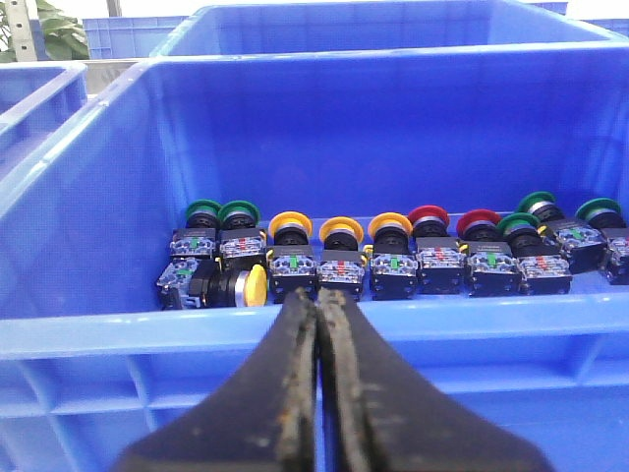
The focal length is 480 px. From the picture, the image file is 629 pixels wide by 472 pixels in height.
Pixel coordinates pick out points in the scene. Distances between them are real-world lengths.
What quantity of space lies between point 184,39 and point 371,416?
52.4 cm

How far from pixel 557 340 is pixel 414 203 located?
32.8cm

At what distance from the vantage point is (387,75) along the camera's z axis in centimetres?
40.9

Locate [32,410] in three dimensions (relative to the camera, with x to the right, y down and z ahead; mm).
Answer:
(-88, 61, 150)

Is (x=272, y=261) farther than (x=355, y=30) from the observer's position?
No

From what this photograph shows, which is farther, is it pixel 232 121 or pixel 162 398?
pixel 232 121

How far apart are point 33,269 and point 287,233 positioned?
0.220 metres

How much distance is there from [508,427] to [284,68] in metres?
0.317

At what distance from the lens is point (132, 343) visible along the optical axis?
13.4 cm

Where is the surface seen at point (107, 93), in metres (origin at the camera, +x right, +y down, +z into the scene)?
(-0.139, -0.080, 0.325)

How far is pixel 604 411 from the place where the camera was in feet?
0.561

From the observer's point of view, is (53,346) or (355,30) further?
(355,30)

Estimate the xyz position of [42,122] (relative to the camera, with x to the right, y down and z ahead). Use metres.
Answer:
(-0.182, -0.061, 0.325)

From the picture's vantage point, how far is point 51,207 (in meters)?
0.234

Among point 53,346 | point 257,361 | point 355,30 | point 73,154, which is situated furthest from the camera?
point 355,30

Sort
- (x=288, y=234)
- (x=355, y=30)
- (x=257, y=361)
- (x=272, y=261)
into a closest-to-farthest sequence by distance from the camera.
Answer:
(x=257, y=361)
(x=272, y=261)
(x=288, y=234)
(x=355, y=30)

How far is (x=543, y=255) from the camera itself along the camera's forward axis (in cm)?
38.0

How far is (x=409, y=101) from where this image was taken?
421 millimetres

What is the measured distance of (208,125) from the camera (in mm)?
425

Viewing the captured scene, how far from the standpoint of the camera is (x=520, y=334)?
138mm

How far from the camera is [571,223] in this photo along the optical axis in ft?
1.352

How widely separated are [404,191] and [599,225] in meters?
0.167

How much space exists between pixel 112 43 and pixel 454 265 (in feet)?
3.970
